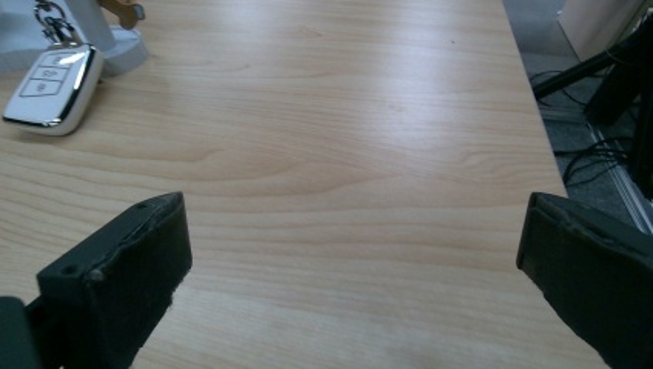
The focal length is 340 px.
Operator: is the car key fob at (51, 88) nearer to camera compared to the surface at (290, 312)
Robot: no
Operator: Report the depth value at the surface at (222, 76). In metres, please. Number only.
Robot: 0.258
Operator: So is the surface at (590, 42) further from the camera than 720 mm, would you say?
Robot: yes
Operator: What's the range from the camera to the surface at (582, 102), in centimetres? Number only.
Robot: 125.9
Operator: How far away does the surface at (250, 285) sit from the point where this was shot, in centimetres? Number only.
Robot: 14.7
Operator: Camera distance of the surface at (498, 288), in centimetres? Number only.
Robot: 14.5
